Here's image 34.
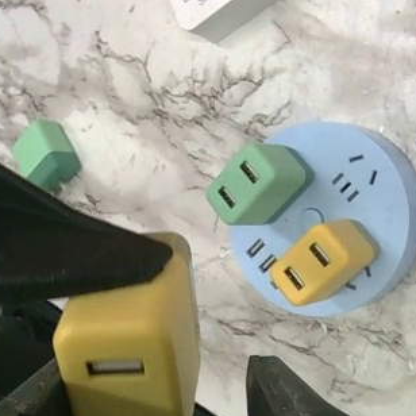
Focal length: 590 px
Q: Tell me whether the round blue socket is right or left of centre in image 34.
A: right
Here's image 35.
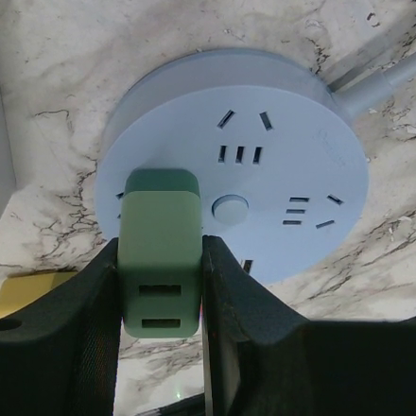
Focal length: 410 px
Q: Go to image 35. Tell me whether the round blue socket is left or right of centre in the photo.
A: right
